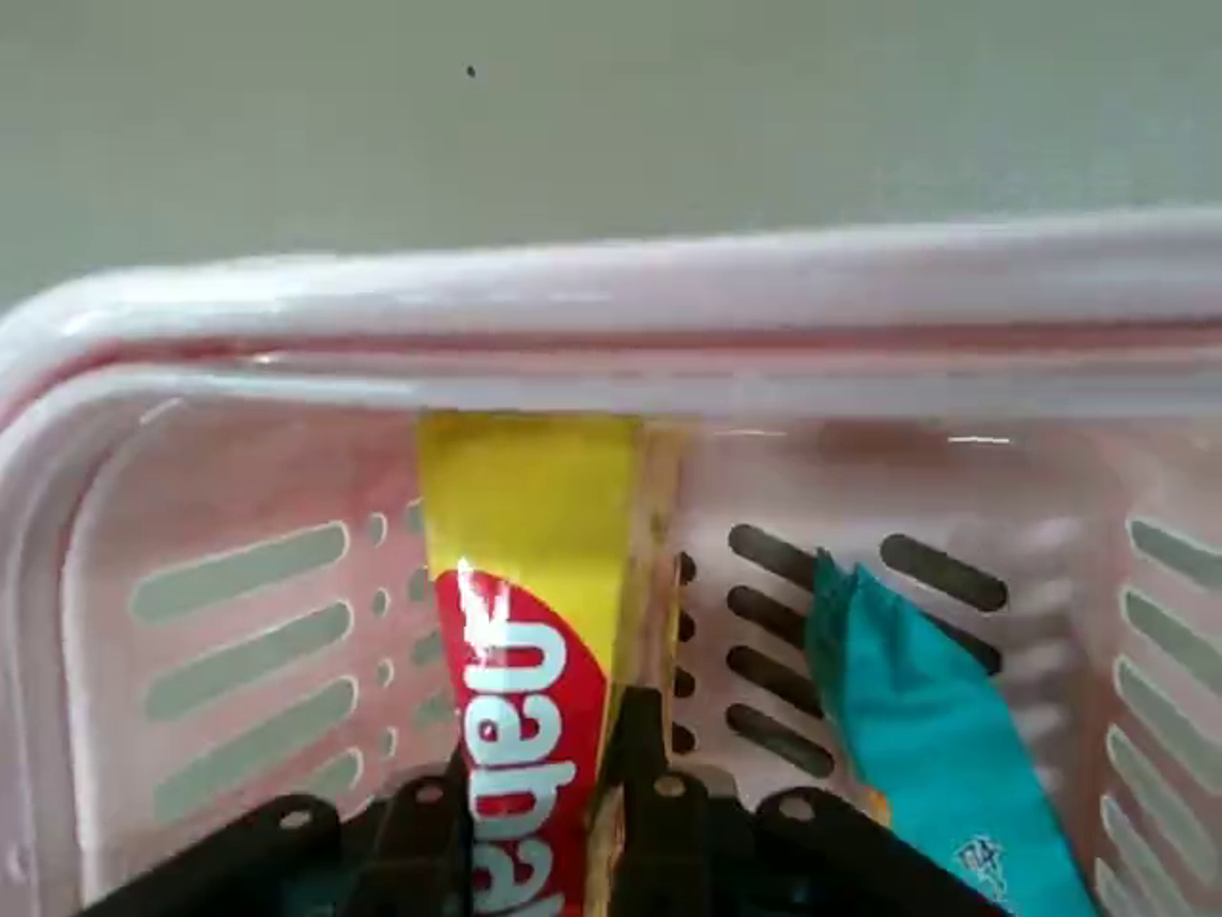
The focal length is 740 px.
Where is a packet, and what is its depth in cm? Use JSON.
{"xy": [545, 507], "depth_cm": 10.8}
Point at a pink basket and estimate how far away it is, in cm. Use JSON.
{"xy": [986, 400], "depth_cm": 5.0}
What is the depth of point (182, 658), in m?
0.125
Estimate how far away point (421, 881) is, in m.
0.084
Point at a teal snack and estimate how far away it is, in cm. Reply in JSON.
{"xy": [930, 740], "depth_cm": 15.8}
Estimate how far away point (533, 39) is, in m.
0.214
